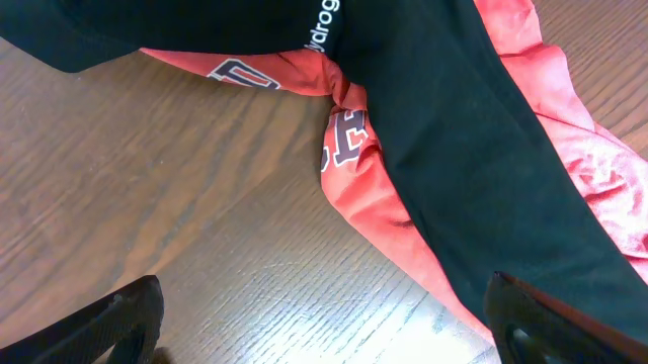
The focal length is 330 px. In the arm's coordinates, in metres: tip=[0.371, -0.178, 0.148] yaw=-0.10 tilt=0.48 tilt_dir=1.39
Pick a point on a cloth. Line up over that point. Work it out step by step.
Cloth: at (605, 168)
Going straight down, the gripper lands at: (312, 237)
Offset right in the image ≈ 0.225 m
Offset up in the image ≈ 0.054 m
Image right, in the arm's axes = (cos(yaw), sin(yaw)) = (cos(-0.10), sin(-0.10)) = (0.995, -0.100)
Image up, in the arm's axes = (-sin(yaw), cos(yaw)) = (0.100, 0.995)
Move = offset right × image right + offset up × image up = 0.225 × (0.995, -0.100) + 0.054 × (0.100, 0.995) = (0.229, 0.031) m
Target = tip + move = (0.371, -0.178) + (0.229, 0.031) = (0.600, -0.147) m
Distance to move = √(0.229² + 0.031²) = 0.231 m
Lined up to begin with (within 0.02 m)? 0.231 ≥ 0.02, so no
